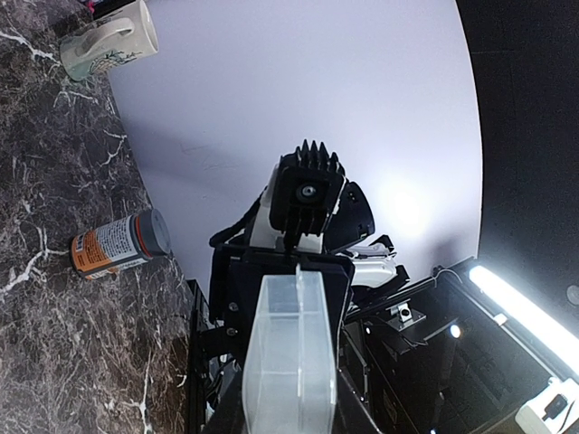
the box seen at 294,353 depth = 8.1 cm
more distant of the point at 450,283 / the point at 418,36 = the point at 450,283
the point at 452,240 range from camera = 91.3 cm
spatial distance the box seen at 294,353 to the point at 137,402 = 33.6 cm
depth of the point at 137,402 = 30.0 cm
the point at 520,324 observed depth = 59.2 cm
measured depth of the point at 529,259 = 213.3 cm
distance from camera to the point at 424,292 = 95.4 cm
